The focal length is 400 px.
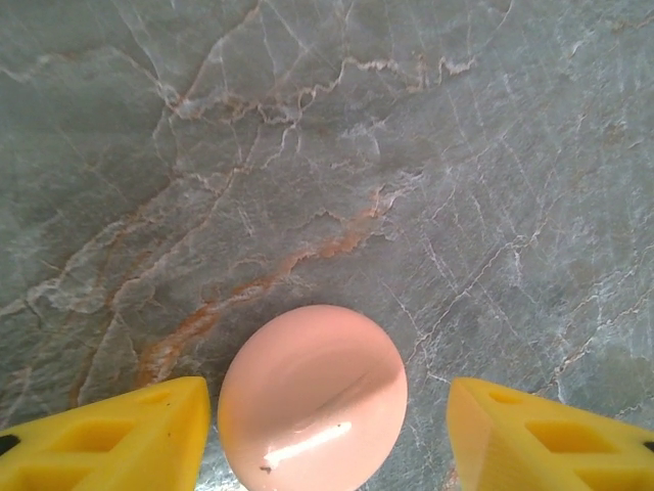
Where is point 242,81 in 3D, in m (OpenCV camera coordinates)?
(-0.019, -0.040, 0.097)

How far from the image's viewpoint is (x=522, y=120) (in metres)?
0.142

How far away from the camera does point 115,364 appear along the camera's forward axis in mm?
90

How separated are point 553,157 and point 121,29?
14.7 cm

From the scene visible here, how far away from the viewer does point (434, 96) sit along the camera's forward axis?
0.123 m

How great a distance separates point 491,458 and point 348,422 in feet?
0.111

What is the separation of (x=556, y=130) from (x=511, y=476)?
133 mm

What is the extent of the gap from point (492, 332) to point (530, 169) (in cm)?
6.1

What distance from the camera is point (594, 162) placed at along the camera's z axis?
163 millimetres

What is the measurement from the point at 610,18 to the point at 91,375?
217mm

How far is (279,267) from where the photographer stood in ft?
0.346

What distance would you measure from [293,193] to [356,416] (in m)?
0.057

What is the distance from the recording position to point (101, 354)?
8.8cm

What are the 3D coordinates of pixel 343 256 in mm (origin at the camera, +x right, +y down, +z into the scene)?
(6, 3, 114)

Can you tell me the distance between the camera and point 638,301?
0.189 m

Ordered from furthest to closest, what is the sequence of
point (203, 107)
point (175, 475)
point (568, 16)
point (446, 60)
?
point (568, 16) > point (446, 60) > point (203, 107) > point (175, 475)

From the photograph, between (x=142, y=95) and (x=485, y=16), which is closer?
(x=142, y=95)

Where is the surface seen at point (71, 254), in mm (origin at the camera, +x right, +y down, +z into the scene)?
(-53, 2, 84)

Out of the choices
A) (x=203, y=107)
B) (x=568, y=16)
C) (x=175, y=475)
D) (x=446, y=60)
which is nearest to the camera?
(x=175, y=475)

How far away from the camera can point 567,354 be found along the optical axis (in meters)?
0.168

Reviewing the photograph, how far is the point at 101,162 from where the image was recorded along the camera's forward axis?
0.279 feet

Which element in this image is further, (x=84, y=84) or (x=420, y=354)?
(x=420, y=354)

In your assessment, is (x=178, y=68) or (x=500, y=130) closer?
(x=178, y=68)
